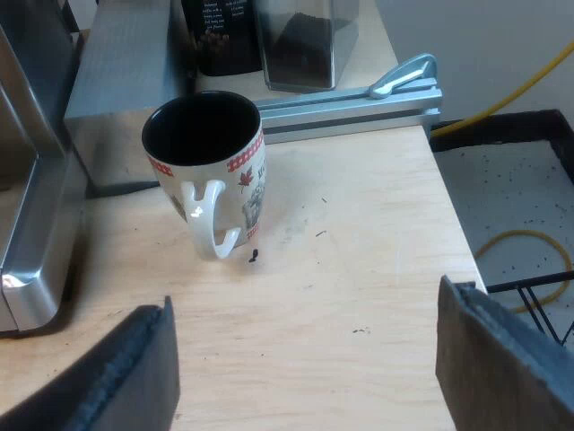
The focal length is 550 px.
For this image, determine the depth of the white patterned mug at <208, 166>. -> 34.9 cm.
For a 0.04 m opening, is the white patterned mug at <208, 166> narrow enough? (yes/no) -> No.
